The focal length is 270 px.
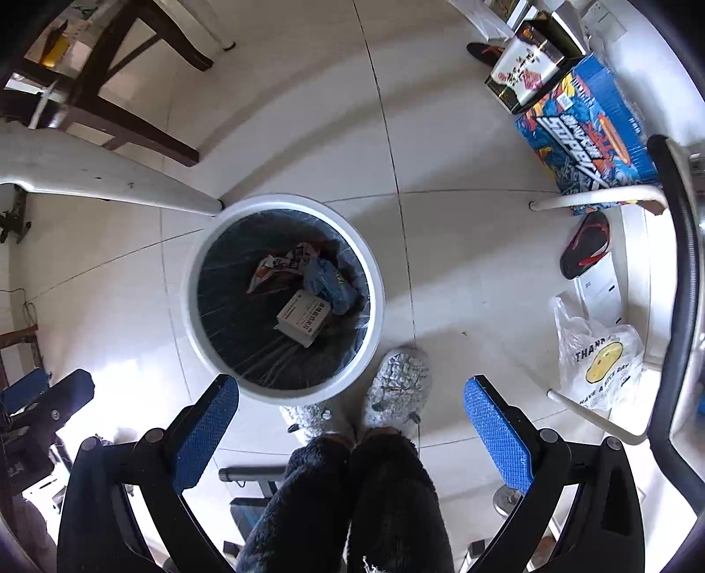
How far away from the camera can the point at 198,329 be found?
0.307 metres

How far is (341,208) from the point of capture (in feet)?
1.744

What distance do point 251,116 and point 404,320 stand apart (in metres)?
0.602

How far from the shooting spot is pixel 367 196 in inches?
20.68

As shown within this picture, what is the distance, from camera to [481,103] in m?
0.473

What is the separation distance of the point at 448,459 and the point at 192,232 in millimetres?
860

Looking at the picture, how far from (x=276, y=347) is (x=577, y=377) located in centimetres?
66.2

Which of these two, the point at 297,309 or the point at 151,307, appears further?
the point at 151,307

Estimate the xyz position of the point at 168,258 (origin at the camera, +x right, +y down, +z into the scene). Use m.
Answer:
(-0.467, -0.106, 0.570)

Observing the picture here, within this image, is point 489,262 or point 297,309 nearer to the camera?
point 297,309

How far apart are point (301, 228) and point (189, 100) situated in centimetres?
63.9

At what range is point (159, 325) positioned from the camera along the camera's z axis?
59.4cm

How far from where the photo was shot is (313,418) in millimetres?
499

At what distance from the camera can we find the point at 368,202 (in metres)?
0.526

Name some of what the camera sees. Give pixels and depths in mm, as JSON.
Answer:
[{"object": "trash bin", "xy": [284, 299], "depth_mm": 473}]

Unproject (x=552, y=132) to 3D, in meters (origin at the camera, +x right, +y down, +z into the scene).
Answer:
(0.440, -0.363, 0.380)

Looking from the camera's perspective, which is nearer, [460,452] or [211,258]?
[211,258]

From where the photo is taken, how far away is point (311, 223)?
0.320 meters
